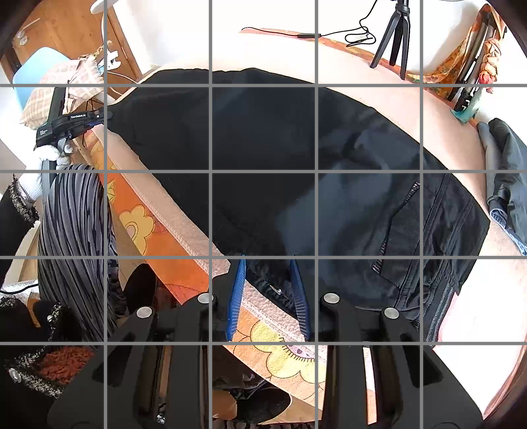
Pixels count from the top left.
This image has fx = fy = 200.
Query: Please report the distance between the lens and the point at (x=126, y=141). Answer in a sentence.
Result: Seen from the camera, the point at (x=126, y=141) lies at a depth of 26.7 centimeters.
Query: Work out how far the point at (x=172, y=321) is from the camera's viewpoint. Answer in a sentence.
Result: The estimated depth of the point at (x=172, y=321) from the camera is 6.7 centimeters.
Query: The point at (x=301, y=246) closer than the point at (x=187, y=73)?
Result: Yes
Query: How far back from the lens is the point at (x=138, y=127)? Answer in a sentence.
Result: The distance between the camera and the point at (x=138, y=127) comes out to 26.8 centimeters.
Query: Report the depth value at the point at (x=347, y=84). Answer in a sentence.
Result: Relative to the camera, the point at (x=347, y=84) sits at a depth of 29.0 centimeters.
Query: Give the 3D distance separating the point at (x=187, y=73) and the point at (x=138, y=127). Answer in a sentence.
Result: The distance separating the point at (x=187, y=73) and the point at (x=138, y=127) is roughly 17.0 centimeters.
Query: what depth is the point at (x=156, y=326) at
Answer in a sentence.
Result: The image puts the point at (x=156, y=326) at a depth of 6.3 centimeters.
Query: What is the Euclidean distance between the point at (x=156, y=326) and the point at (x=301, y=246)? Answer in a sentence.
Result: The real-world distance between the point at (x=156, y=326) and the point at (x=301, y=246) is approximately 12.6 centimeters.
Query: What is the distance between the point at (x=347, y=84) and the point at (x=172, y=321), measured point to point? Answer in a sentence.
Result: Taking depth into account, the point at (x=347, y=84) and the point at (x=172, y=321) are 39.3 centimeters apart.
